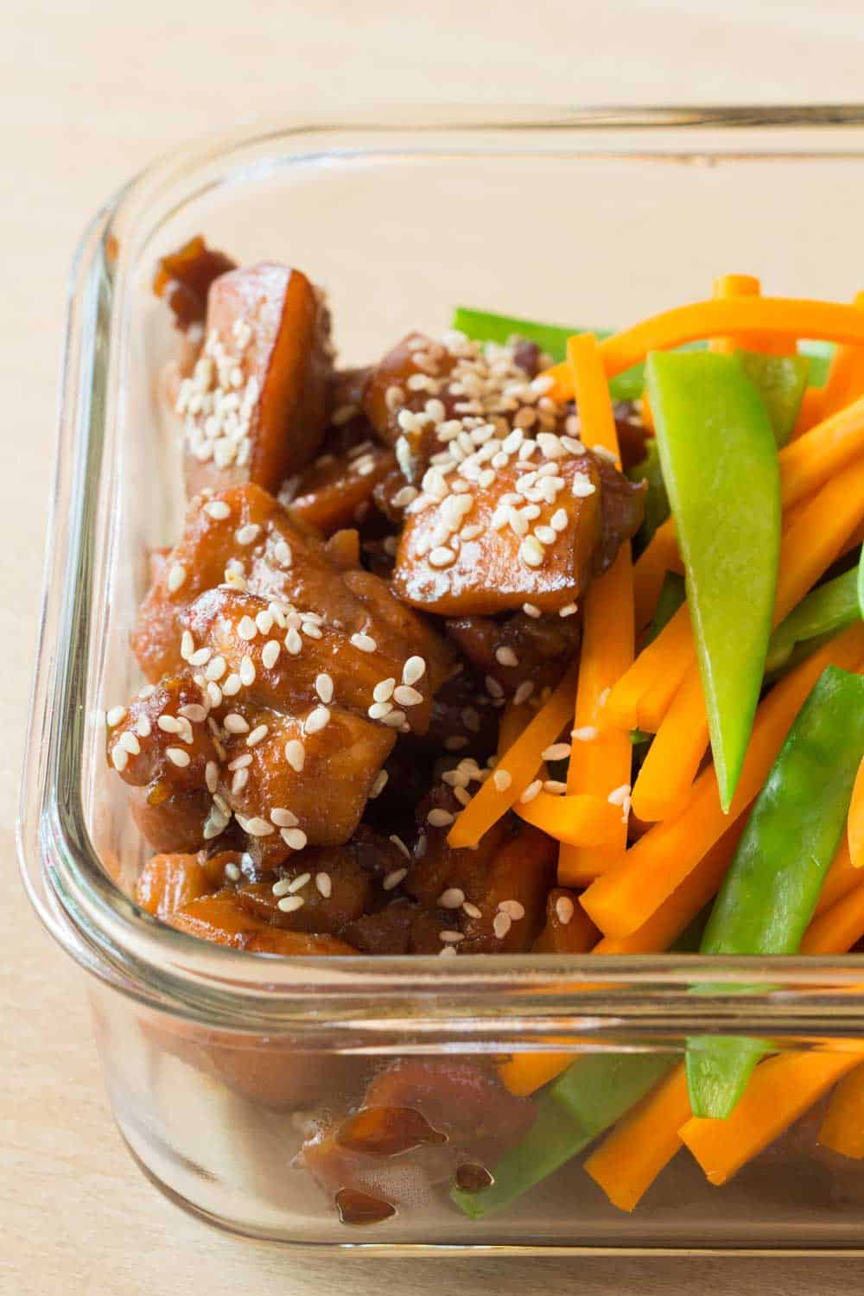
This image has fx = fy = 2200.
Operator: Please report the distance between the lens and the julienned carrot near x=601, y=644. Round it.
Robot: 10 in
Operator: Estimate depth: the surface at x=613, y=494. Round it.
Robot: 10 in
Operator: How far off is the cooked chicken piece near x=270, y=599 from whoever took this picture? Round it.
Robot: 10 in
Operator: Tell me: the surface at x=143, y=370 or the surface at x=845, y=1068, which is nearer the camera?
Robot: the surface at x=845, y=1068
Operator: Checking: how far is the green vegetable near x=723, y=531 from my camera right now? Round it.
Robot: 10 in
